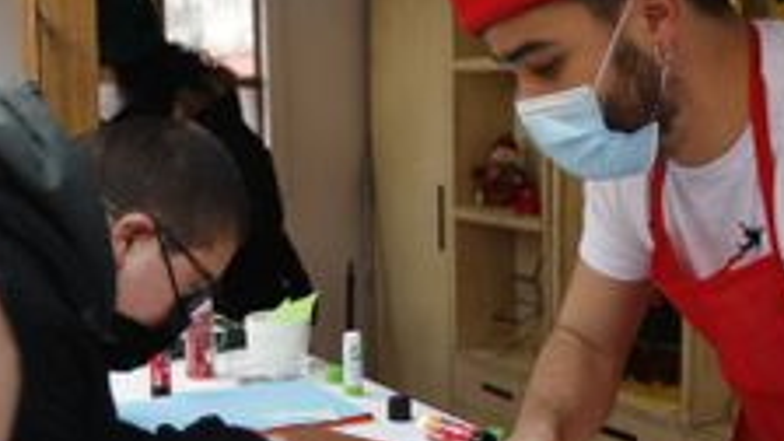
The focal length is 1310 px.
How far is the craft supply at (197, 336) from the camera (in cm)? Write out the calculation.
Endpoints: (199, 305), (201, 381)
Actual size ~ 14.0 cm
Size in pixels = sqrt((201 - 199)**2 + (381 - 305)**2) = 76 px
Depth = focal length * actual size / size in pixels = 1310 * 14.0 / 76 = 241.3 cm
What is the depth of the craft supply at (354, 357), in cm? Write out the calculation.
Endpoints: (352, 328), (352, 393)
Actual size ~ 11.6 cm
Size in pixels = 393 - 328 = 65 px
Depth = focal length * actual size / size in pixels = 1310 * 11.6 / 65 = 233.8 cm
